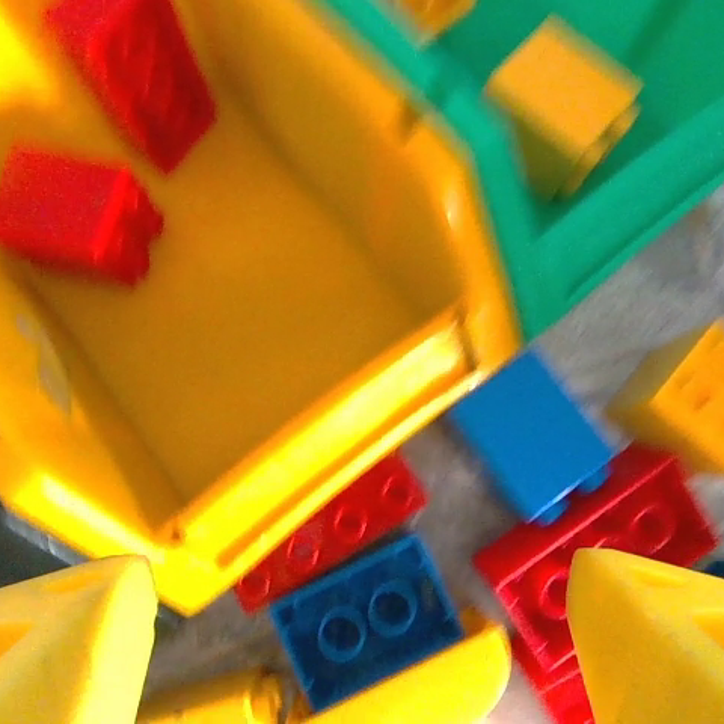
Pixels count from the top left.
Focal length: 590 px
If the goal is to get the yellow bin near <237, 346> farther from the photo's vertical midline, should I tap its right or left side? -> right
Where would the green bin near <644, 211> land, top or bottom, once the image is given a quarter-turn counterclockwise? -> top
